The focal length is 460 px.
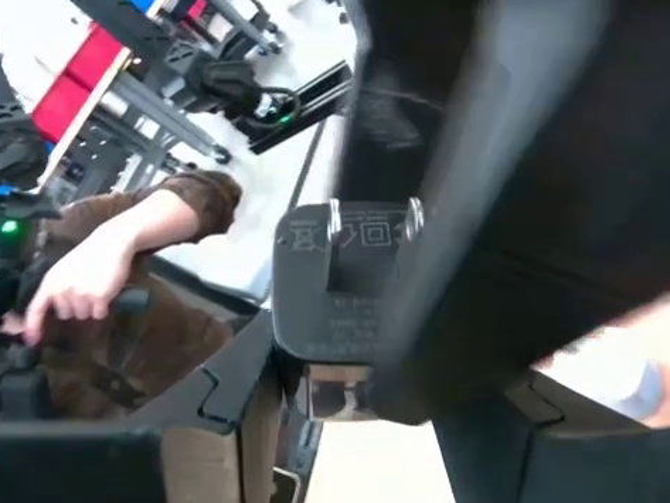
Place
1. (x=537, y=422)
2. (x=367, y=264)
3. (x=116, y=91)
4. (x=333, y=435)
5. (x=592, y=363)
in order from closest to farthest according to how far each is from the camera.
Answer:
(x=537, y=422)
(x=367, y=264)
(x=592, y=363)
(x=333, y=435)
(x=116, y=91)

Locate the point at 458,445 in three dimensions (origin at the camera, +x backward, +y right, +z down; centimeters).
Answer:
(-8.3, 2.2, 3.5)

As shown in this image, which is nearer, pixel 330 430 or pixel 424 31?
pixel 424 31

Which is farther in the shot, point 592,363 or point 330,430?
point 330,430

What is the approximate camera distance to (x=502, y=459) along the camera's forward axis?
69mm

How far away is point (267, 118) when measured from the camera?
0.67 metres

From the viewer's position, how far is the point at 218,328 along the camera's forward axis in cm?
83.3

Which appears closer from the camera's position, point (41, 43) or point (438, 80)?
point (438, 80)

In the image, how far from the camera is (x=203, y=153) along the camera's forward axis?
332.1cm

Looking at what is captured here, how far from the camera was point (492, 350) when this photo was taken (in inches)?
2.32

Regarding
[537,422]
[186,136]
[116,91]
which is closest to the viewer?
[537,422]

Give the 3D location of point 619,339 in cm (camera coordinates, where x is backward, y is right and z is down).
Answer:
(-22.6, 13.6, 4.2)

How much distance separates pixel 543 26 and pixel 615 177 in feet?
0.05

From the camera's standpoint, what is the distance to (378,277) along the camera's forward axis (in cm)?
8.5

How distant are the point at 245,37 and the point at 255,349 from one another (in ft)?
12.90

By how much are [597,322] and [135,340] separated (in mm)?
694

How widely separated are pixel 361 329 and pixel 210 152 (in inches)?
135.57

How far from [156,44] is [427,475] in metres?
0.61

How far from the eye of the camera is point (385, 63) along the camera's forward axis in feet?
0.31

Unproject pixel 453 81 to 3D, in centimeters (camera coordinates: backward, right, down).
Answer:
(-9.9, 2.5, -3.6)

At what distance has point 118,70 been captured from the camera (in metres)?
2.61

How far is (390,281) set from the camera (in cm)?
8.5

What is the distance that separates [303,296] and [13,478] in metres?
0.05
